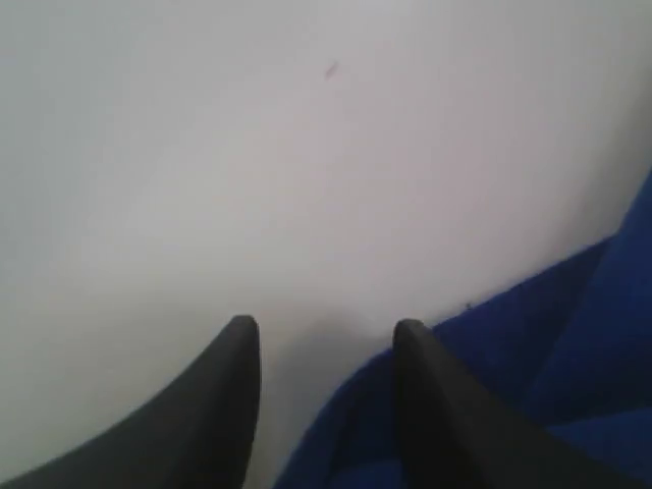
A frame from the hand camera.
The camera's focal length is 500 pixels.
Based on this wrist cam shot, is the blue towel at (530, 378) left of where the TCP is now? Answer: No.
